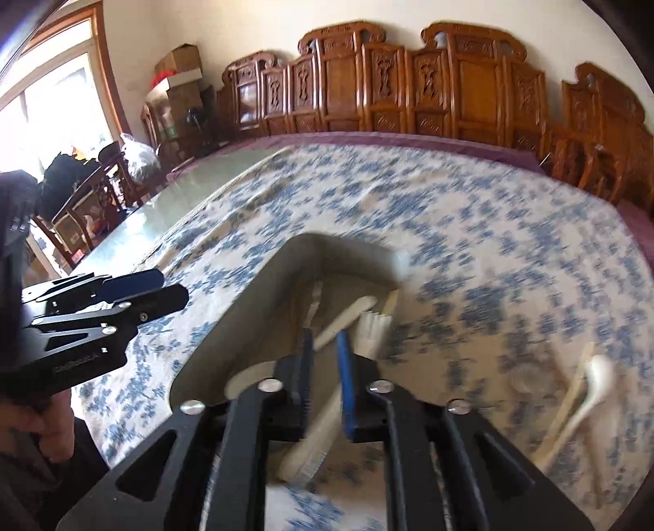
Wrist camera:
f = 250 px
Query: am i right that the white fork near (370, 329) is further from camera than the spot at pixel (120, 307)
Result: Yes
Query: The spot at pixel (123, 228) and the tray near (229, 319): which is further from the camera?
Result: spot at pixel (123, 228)
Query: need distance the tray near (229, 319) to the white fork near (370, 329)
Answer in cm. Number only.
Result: 11.7
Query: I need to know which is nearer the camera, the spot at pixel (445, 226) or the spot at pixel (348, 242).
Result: spot at pixel (348, 242)
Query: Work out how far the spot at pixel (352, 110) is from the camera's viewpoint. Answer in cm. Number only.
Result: 111.7
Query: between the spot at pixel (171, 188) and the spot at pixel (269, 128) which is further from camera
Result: spot at pixel (269, 128)
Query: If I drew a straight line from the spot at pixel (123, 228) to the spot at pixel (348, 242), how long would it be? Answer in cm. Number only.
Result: 71.4
